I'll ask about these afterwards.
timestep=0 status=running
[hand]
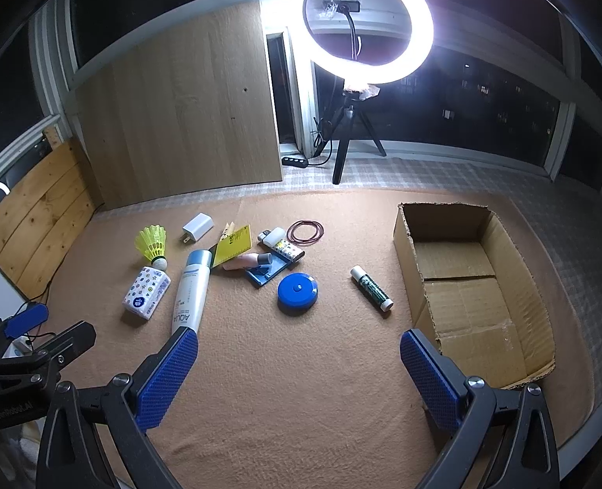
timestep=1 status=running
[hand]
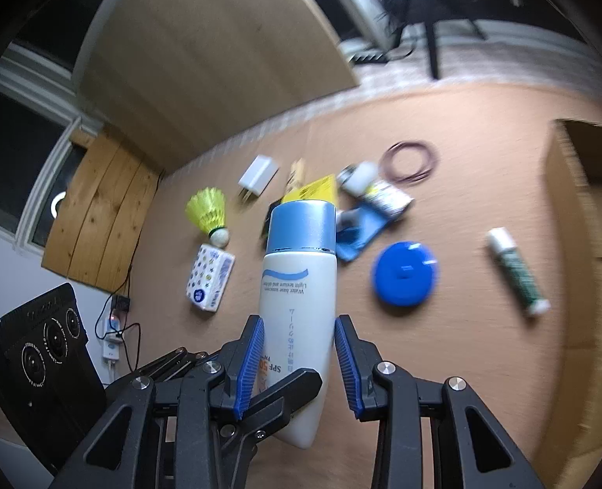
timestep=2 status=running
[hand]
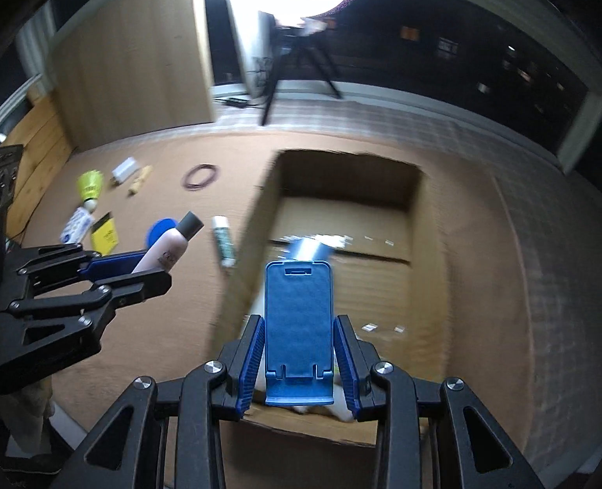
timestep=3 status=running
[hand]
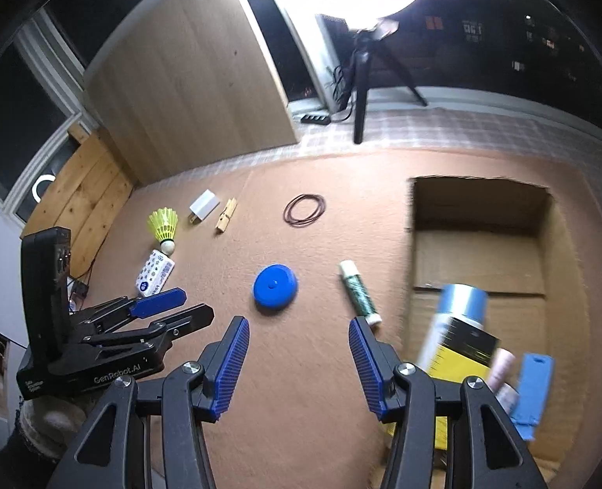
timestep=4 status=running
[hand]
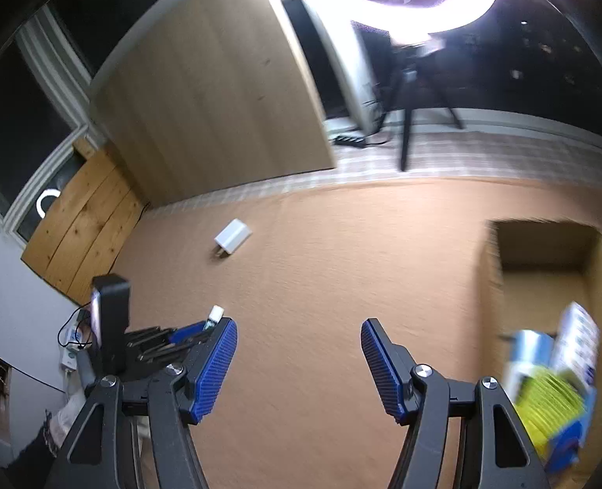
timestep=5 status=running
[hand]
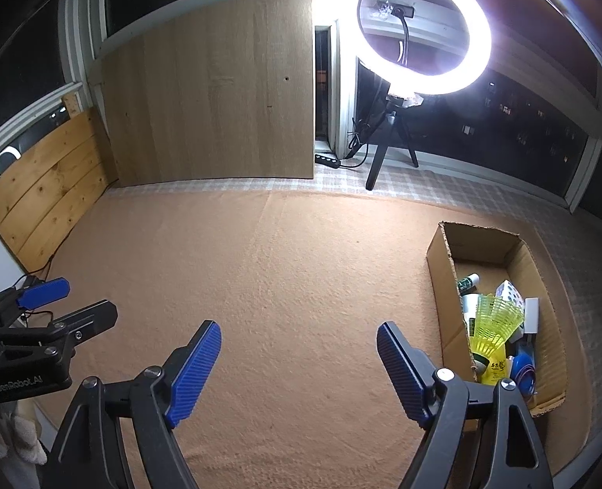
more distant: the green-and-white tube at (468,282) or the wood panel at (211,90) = wood panel
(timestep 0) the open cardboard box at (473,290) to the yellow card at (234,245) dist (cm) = 34.6
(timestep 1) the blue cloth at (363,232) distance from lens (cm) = 20.5
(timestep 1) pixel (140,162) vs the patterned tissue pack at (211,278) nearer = patterned tissue pack at (211,278)
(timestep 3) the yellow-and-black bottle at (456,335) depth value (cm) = 14.3
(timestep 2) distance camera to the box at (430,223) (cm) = 21.4
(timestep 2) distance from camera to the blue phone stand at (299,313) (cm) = 11.9
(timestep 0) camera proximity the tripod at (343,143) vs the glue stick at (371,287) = glue stick
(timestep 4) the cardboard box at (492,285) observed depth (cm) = 13.6
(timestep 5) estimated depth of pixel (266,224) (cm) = 38.6
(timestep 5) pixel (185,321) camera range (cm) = 26.8
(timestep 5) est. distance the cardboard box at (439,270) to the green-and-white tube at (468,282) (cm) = 4.9
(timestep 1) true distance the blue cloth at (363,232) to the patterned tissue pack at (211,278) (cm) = 18.0
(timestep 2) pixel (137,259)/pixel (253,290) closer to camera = pixel (137,259)
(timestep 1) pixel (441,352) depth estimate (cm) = 14.0
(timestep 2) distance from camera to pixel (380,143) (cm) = 35.8
